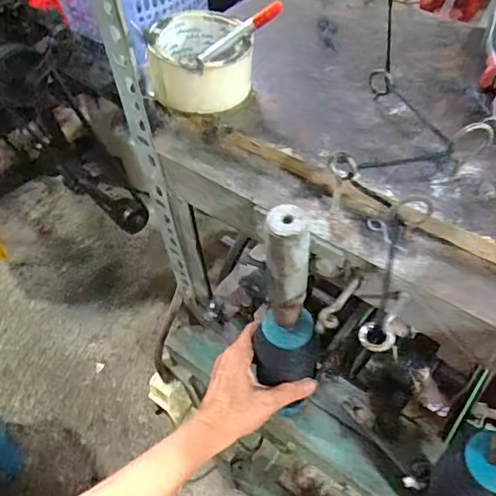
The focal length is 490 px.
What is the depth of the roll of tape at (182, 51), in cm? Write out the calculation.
Edge pixels: (146, 62), (252, 62)
True size ≈ 9.5 cm
Apparent size = 252 - 146 = 106 px
Distance from the camera = focal length · true size / apparent size = 490 · 9.5 / 106 = 43.9 cm
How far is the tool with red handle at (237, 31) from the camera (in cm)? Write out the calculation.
Edge pixels: (198, 61), (282, 3)
True size ≈ 8.9 cm
Apparent size = √((282 - 198)² + (61 - 3)²) = 102 px
Distance from the camera = focal length · true size / apparent size = 490 · 8.9 / 102 = 42.8 cm
